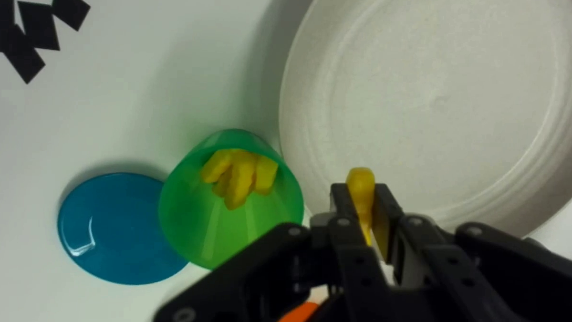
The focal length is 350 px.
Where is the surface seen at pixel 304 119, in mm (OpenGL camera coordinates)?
(13, 29, -245)

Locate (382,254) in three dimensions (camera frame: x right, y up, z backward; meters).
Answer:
(0.040, -0.039, -0.144)

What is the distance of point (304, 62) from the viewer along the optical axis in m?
0.227

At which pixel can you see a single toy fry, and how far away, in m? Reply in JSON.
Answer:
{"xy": [361, 181], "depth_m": 0.159}

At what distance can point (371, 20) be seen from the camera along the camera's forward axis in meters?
0.228

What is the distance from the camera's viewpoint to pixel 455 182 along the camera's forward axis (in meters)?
0.283

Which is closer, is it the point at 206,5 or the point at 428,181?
the point at 206,5

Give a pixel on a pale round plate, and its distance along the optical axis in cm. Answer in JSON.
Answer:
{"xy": [439, 99], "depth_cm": 25.6}

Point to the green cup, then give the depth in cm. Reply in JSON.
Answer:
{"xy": [210, 224], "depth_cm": 22.8}

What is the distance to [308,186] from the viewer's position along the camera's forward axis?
10.44 inches

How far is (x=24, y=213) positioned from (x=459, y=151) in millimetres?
329

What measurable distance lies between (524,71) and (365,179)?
0.185m

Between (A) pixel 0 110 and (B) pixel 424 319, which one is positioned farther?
(A) pixel 0 110

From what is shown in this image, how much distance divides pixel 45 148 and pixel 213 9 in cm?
14.8

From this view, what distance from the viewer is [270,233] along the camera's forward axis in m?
0.120

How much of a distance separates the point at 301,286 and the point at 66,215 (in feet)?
0.682

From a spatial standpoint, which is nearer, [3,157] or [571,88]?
[3,157]

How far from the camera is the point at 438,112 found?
0.851ft

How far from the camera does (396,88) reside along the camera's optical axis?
24.8 centimetres

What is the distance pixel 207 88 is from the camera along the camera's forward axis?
0.239 m
